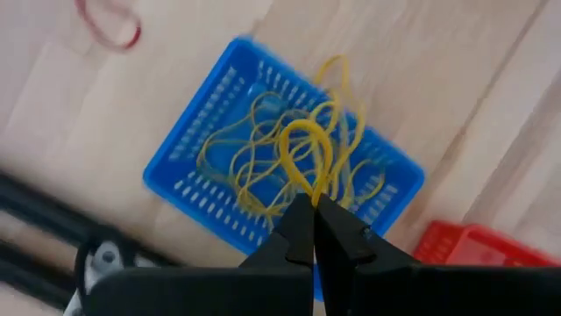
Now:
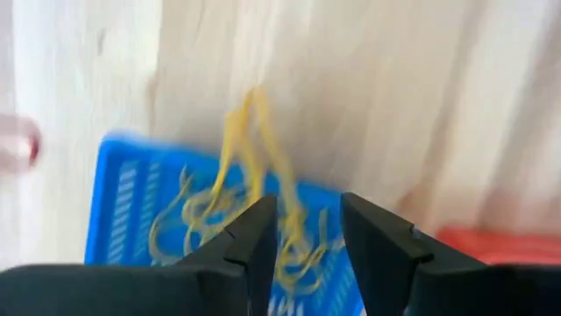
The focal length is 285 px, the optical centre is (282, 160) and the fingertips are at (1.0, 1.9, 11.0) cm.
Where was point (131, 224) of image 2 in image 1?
[199, 128]
